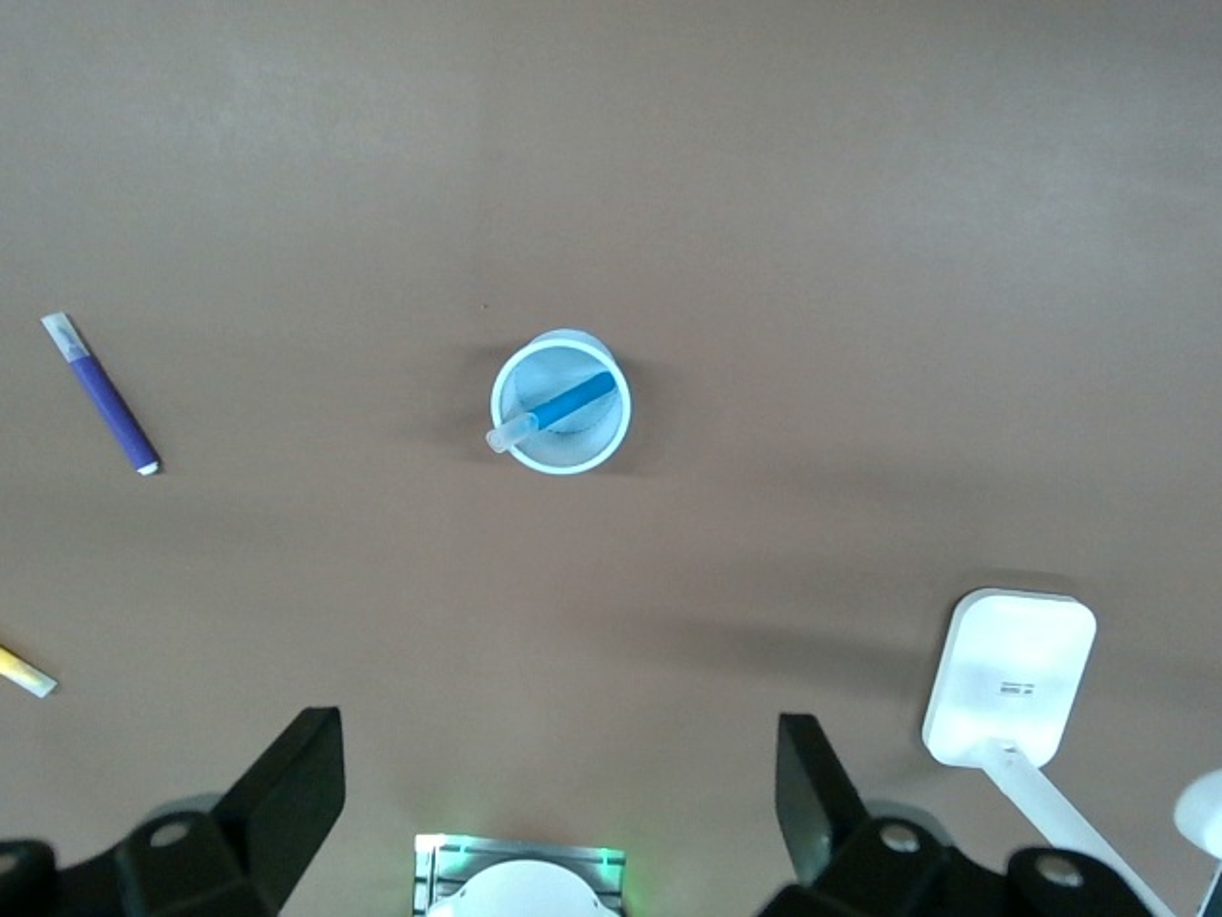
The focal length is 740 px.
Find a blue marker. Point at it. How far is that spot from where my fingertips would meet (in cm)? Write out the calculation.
Where the fingertips would meet: pixel (566, 730), depth: about 16.4 cm
Blue marker: pixel (90, 377), depth: about 55.2 cm
Ahead = object depth - fingertip depth = 55.2 - 16.4 = 38.8 cm
Right of the fingertips: about -38.5 cm
Down from the fingertips: about -12.3 cm
Total distance = sqrt(ahead^2 + right^2 + down^2) = sqrt(38.8^2 + (-38.5)^2 + (-12.3)^2) = 56.0 cm
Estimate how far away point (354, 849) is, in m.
0.687
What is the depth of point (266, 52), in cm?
50.5
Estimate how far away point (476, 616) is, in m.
0.624
